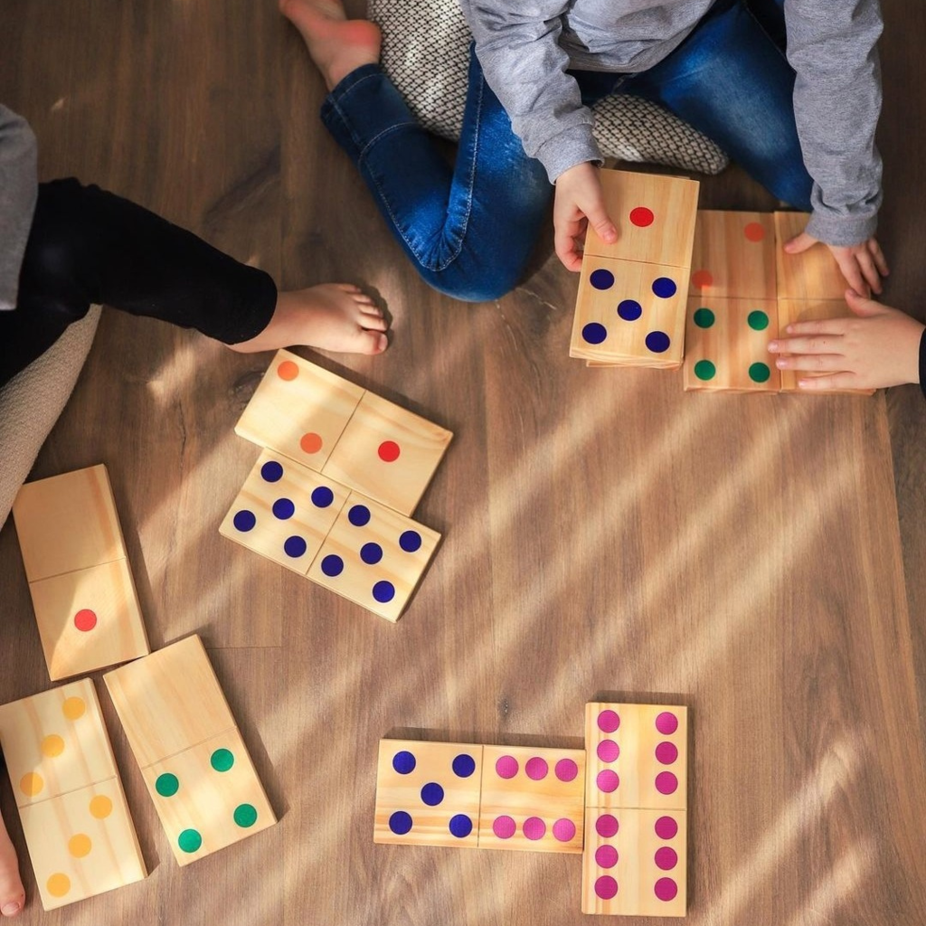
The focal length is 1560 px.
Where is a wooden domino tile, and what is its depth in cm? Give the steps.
Location: (374, 556)
Edge pixels: (316, 556), (429, 557)
Apparent size = √((429 − 316)² + (557 − 556)²) = 113 px
True size ≈ 9.4 cm
Depth = focal length × true size ÷ apparent size = 1560 × 9.4 ÷ 113 = 129.8 cm
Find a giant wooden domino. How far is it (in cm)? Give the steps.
Location: (190, 751)
Edge pixels: (151, 655), (227, 844)
Apparent size = √((227 − 151)² + (844 − 655)²) = 204 px
True size ≈ 16.4 cm
Depth = focal length × true size ÷ apparent size = 1560 × 16.4 ÷ 204 = 125.4 cm
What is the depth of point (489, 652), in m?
1.295
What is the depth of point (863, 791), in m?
1.268
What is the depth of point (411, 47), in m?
1.377
